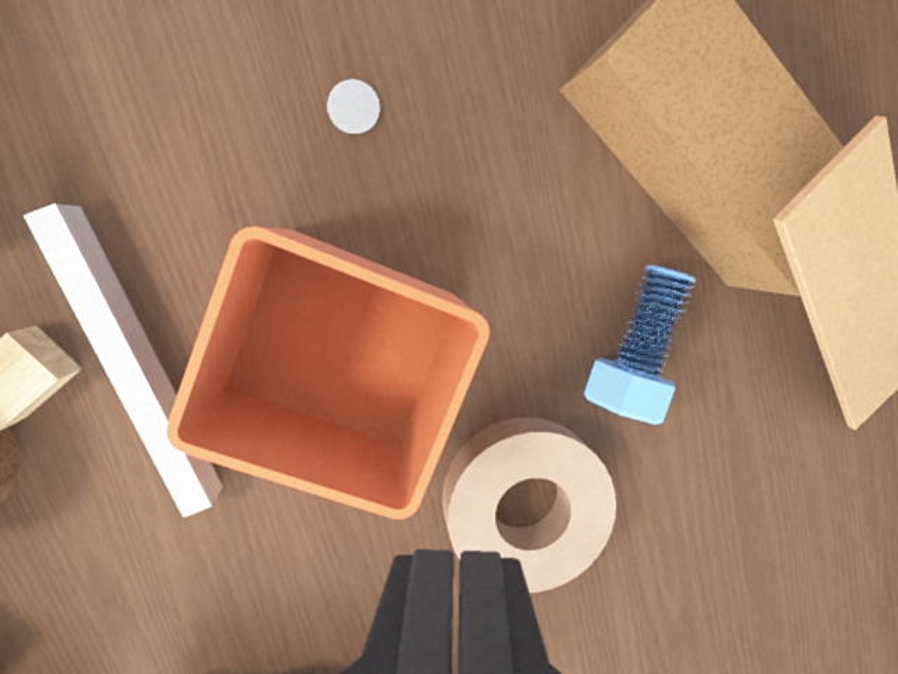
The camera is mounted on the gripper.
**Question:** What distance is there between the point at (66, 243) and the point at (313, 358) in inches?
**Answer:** 3.6

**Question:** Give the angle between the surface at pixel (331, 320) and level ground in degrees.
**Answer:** 0

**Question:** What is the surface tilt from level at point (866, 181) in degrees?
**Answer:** 25

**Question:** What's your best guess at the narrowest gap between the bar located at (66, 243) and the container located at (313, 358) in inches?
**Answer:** 0.7

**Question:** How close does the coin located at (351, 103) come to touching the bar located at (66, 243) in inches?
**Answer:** 3.8

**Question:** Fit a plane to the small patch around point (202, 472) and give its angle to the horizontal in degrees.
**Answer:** 89

